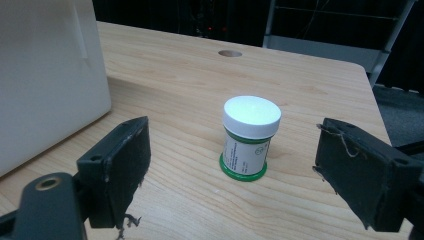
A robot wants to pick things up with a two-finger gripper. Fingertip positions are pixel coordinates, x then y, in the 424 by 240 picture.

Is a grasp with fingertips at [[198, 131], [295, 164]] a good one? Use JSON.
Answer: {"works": true}

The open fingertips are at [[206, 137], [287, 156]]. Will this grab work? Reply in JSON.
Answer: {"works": true}

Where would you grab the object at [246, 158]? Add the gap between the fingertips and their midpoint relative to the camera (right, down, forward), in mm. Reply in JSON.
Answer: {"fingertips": [[207, 134], [287, 149]], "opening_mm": 62, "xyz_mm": [27, 17, 170]}

